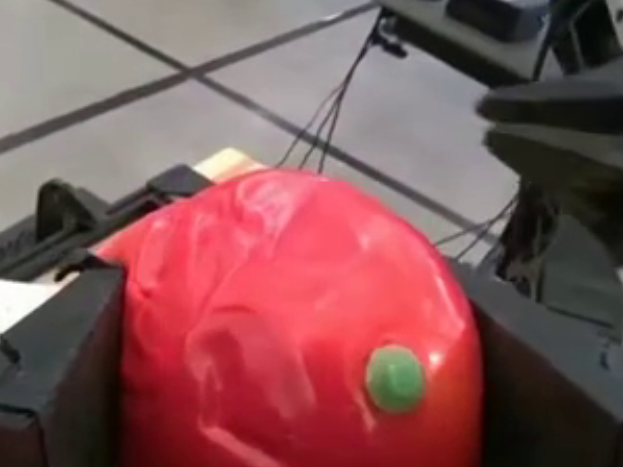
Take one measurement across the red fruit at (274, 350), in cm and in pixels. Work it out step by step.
True size: about 4.5 cm
Edge pixels: (121, 350), (480, 350)
Size in the image = 480 - 121 = 359 px
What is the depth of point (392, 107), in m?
3.019
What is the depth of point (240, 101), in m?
2.822
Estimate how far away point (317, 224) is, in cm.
8.8
